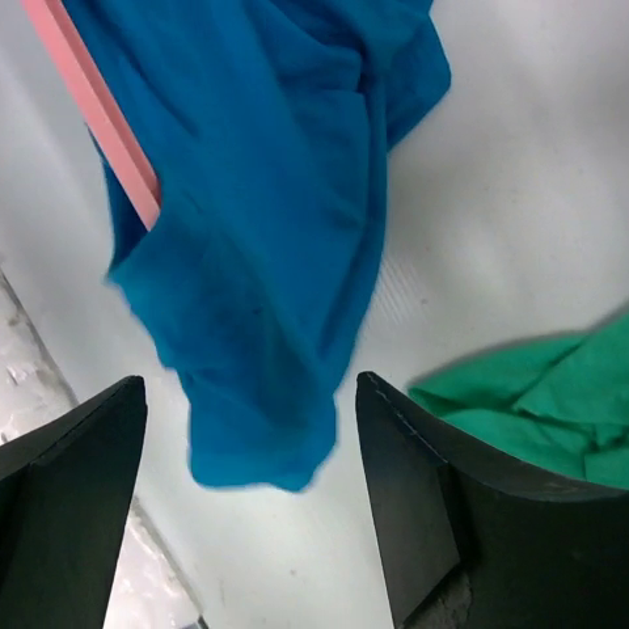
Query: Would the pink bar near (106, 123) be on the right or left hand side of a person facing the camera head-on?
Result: right
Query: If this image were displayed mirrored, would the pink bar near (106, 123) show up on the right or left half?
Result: right
